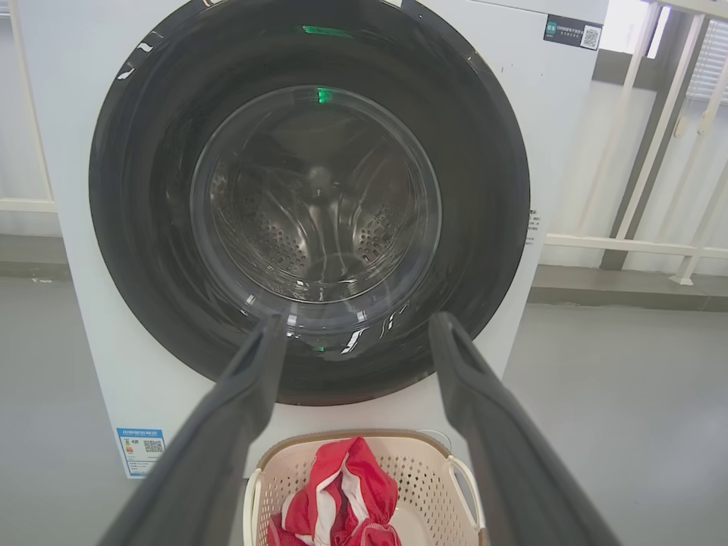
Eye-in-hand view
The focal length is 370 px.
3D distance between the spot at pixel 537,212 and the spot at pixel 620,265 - 1.504 m
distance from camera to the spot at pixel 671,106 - 1.256 m
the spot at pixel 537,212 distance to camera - 0.460 m
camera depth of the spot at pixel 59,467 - 0.611 m
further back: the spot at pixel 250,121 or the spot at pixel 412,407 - the spot at pixel 412,407
